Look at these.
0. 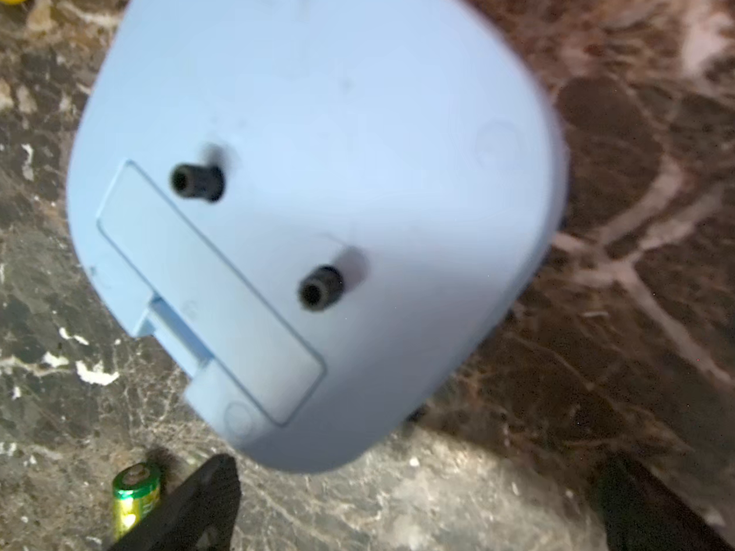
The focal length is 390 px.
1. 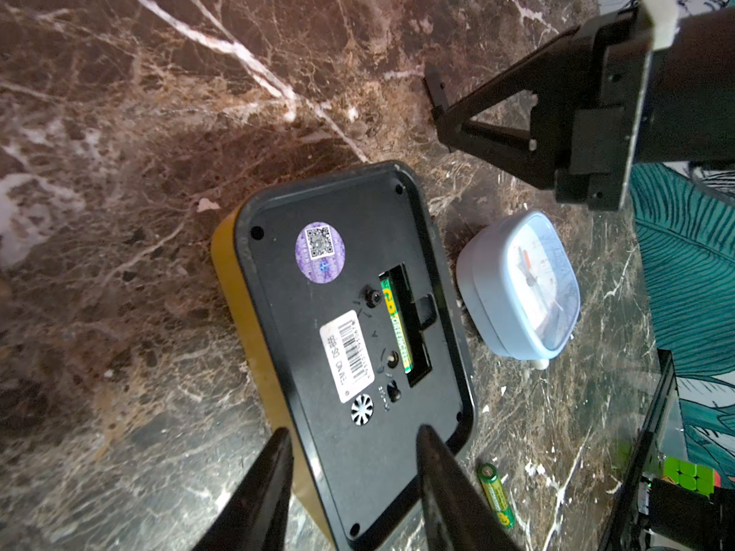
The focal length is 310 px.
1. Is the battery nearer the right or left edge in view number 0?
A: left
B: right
A
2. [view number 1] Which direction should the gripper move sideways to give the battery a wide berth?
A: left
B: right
A
